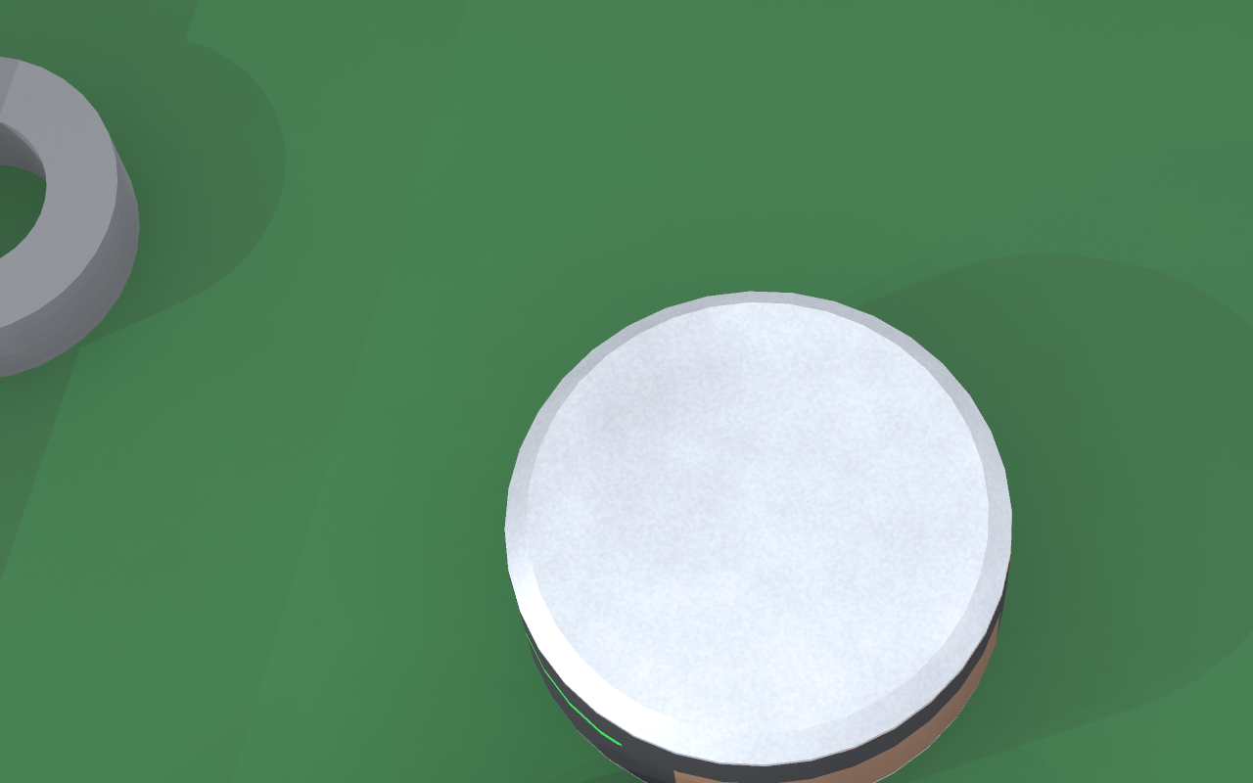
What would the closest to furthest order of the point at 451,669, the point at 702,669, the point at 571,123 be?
the point at 702,669 → the point at 451,669 → the point at 571,123

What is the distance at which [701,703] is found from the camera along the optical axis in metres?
0.494

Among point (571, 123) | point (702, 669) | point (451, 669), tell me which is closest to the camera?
point (702, 669)

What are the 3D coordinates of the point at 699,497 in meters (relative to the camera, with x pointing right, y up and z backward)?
(0.012, -0.018, -0.508)

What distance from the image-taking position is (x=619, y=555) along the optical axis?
50.5 centimetres

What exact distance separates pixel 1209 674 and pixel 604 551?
0.109 m

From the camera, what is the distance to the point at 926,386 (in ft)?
1.685

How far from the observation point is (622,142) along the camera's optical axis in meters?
0.576

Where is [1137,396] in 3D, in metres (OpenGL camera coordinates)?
(0.092, -0.001, -0.548)

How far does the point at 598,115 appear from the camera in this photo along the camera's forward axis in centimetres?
57.9

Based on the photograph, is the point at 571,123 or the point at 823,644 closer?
the point at 823,644

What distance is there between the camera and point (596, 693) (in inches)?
19.61

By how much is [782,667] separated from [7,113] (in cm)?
18.4

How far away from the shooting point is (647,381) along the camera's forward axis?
0.517 meters

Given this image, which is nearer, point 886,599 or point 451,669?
point 886,599

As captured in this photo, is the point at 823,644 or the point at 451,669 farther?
the point at 451,669

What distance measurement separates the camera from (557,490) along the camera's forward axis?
511 mm

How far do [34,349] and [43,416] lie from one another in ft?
0.041

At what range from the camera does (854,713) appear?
1.613 ft

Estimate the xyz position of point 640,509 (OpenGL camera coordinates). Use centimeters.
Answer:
(0.2, -2.0, -50.8)

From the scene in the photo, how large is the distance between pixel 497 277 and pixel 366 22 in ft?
0.203

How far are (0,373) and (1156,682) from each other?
21.7 cm
